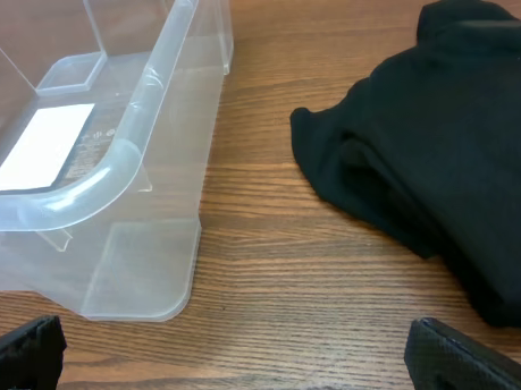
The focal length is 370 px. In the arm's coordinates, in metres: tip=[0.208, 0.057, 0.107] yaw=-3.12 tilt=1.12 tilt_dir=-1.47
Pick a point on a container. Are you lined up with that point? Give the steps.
Container: pixel (47, 96)
Spot straight below the gripper: below the picture
Error right in the picture ≈ -0.249 m
Error up in the picture ≈ 0.337 m
Picture right, in the arm's axes = (cos(yaw), sin(yaw)) = (cos(-3.12), sin(-3.12)) = (-1.000, -0.022)
Picture up, in the arm's axes = (-sin(yaw), cos(yaw)) = (0.022, -1.000)
Move = error right × picture right + error up × picture up = -0.249 × (-1.000, -0.022) + 0.337 × (0.022, -1.000) = (0.256, -0.332) m
New position = tip + move = (0.208, 0.057) + (0.256, -0.332) = (0.464, -0.275) m
Length of the move = √(0.256² + (-0.332)²) = 0.419 m
Lined up (within 0.02 m)? 0.419 ≥ 0.02, so no
